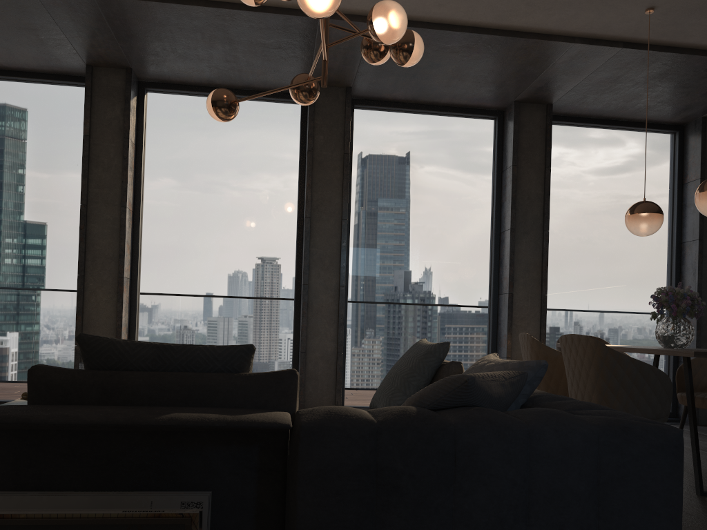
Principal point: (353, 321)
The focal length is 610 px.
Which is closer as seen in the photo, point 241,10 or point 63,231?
point 241,10

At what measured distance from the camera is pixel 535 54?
4.75 meters

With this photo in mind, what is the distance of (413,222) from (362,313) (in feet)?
3.30

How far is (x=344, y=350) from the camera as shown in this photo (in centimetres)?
573

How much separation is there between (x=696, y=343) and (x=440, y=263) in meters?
2.61

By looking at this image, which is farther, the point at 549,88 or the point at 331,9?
the point at 549,88

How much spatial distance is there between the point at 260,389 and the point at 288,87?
205cm

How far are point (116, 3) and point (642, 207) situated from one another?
3.83 m

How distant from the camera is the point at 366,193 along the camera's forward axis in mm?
5811

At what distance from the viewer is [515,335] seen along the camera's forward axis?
571 cm

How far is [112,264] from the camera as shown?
17.2 feet

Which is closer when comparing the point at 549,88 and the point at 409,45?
the point at 409,45

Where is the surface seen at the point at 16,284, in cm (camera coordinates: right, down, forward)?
(-299, -32, 540)

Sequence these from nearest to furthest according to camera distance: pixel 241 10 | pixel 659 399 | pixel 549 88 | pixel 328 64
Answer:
pixel 659 399 → pixel 241 10 → pixel 328 64 → pixel 549 88

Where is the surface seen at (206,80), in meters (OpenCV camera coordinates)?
(-1.32, -2.16, 5.47)

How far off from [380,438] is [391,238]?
14.4 feet

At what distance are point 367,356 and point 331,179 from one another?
5.51 ft

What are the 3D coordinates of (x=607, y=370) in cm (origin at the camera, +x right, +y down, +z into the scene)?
(130, 25, 313)

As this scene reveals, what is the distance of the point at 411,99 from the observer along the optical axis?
5760 mm

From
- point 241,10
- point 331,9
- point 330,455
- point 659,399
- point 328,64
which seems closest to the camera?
point 330,455

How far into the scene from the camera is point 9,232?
17.7 ft

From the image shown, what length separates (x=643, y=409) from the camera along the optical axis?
3131mm

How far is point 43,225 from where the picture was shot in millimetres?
5433
